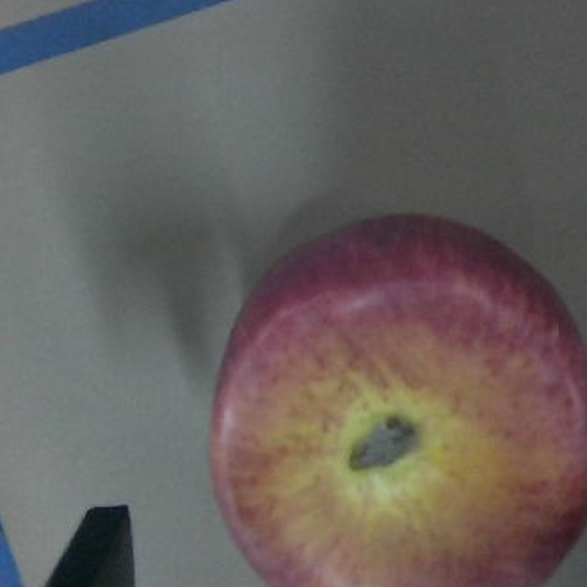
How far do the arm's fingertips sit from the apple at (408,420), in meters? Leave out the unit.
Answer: 0.022
